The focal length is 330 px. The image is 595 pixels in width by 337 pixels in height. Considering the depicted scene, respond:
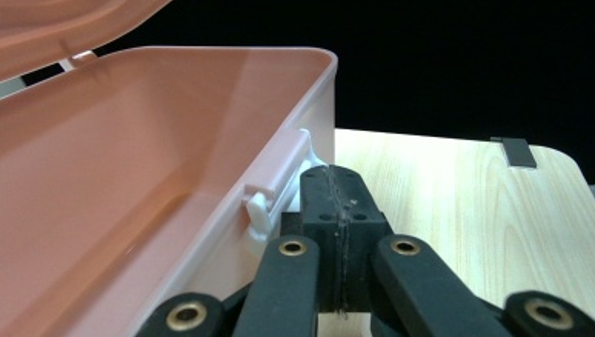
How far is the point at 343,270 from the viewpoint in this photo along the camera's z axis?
3.12 inches

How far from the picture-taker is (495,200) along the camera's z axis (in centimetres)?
25.6

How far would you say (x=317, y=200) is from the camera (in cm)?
8.5

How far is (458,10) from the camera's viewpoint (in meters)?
0.641

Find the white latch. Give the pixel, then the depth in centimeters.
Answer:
(279, 190), 7.9 centimeters

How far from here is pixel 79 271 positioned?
0.706 ft

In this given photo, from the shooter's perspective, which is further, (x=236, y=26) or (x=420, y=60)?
(x=236, y=26)

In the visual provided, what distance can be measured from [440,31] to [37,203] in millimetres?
716

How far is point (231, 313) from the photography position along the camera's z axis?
0.199 feet

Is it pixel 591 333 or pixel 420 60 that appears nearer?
pixel 591 333

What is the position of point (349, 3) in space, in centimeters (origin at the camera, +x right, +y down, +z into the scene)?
(10.9, -34.1, 68.8)

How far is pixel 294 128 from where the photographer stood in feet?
0.332

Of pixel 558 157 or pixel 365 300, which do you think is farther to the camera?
pixel 558 157

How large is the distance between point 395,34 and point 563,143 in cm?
44.1

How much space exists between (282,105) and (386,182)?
0.122 m

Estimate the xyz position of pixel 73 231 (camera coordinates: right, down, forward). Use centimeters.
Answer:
(-14.1, 4.0, 20.9)

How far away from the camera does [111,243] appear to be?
0.774 feet

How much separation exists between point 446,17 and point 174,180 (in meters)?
0.628
